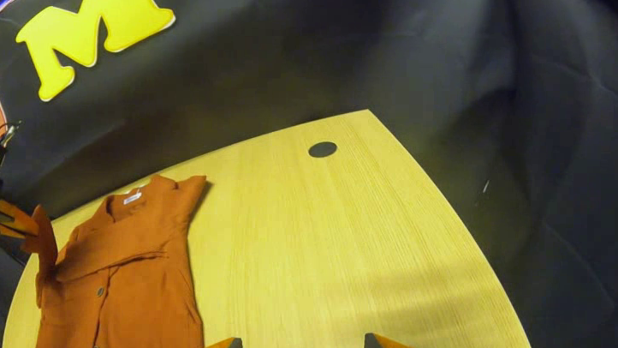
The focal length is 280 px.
Taking depth into account, the surface at <185, 83> and the surface at <261, 68> are sixteen centimetres apart.
In camera coordinates, the surface at <359, 133> has a depth of fifty-seven centimetres.
The surface at <276, 69> has a depth from the camera of fifty-three centimetres.
distance from the surface at <359, 133> to the surface at <309, 296> is roughly forty centimetres
The Euclidean distance from the surface at <414, 65> to the surface at <519, 237> measures fifty-four centimetres.
